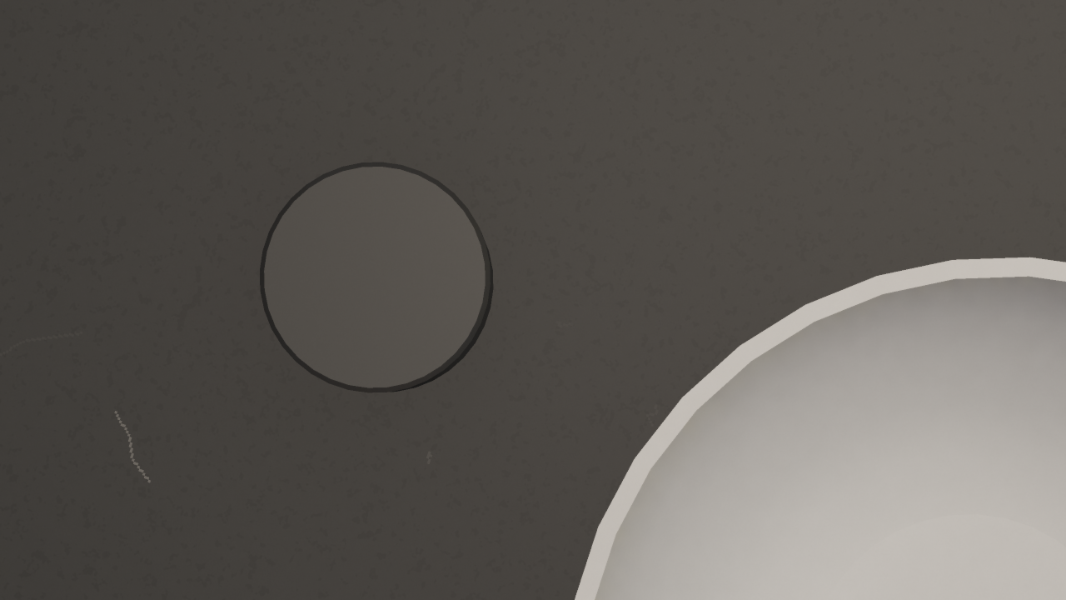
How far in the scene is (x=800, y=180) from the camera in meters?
0.508

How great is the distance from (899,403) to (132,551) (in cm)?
13.4

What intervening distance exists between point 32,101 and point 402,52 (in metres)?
0.065

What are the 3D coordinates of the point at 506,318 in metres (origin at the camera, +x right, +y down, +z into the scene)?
(-0.005, 0.003, 0.507)

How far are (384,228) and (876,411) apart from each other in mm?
88

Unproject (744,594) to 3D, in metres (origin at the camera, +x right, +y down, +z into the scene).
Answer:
(0.036, 0.050, 0.498)

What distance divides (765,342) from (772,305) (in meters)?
0.047

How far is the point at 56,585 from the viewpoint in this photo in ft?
1.662

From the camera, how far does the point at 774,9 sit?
0.509m

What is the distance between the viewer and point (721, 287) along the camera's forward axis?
19.97 inches

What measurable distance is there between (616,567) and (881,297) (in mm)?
60

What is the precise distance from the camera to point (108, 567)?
0.507 meters

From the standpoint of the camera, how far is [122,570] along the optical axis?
50.7 cm

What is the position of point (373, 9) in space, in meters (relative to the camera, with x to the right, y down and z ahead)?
(-0.028, -0.050, 0.509)

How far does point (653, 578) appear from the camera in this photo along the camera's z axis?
1.583 feet

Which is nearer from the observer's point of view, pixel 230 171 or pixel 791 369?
pixel 791 369

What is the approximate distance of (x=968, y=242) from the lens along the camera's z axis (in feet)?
1.664

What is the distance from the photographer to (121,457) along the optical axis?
50.7 centimetres

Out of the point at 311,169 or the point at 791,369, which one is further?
the point at 311,169

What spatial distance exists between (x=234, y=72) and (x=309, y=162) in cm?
2.0
